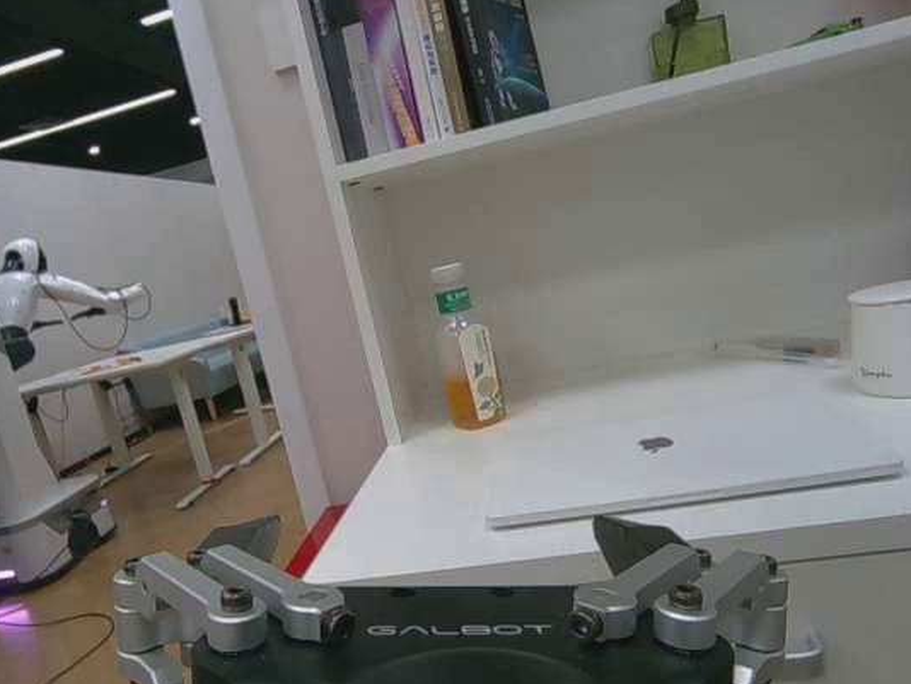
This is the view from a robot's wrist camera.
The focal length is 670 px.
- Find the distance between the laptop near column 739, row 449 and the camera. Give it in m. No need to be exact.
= 0.55
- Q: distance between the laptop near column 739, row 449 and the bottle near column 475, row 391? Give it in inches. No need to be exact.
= 13
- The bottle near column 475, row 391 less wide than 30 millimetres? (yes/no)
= No.
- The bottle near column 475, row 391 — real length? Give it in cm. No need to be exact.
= 20
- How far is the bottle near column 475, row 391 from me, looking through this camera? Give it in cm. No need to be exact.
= 80
